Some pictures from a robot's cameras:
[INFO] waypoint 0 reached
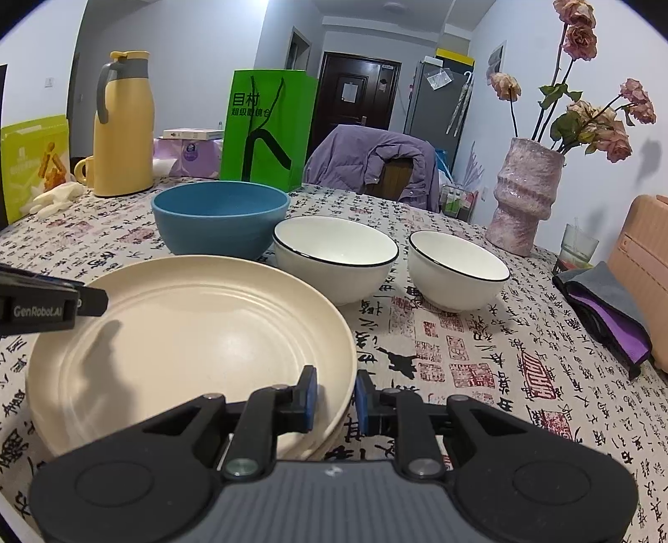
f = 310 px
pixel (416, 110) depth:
2.72 m
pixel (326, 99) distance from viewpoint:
4.34 m
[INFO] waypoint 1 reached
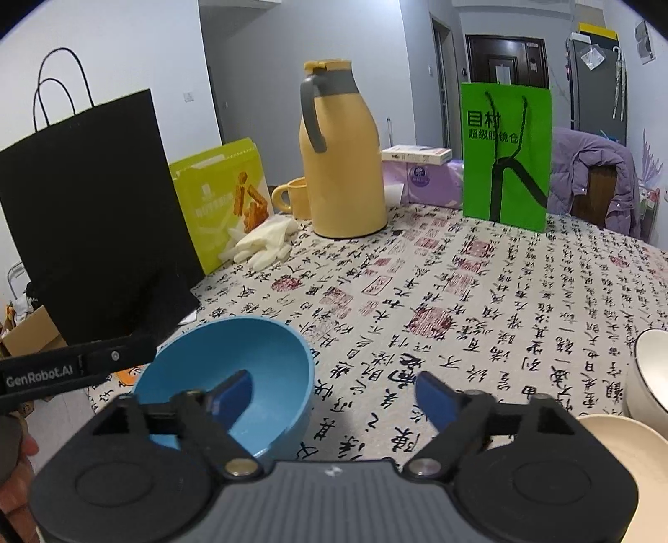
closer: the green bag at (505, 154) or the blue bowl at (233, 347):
the blue bowl
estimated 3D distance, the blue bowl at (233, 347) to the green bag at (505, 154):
0.53 m
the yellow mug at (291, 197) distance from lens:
0.66 m
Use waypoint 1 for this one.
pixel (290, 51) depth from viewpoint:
2.76 m
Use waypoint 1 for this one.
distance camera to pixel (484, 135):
0.48 m
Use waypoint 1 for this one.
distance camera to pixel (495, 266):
0.41 m
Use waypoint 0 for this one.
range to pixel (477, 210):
1.87 m
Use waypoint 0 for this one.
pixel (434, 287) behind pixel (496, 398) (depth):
0.09 m
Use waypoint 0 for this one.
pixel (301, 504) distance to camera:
0.04 m
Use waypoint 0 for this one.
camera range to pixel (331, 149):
1.24 m
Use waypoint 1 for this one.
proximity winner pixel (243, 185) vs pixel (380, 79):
pixel (243, 185)
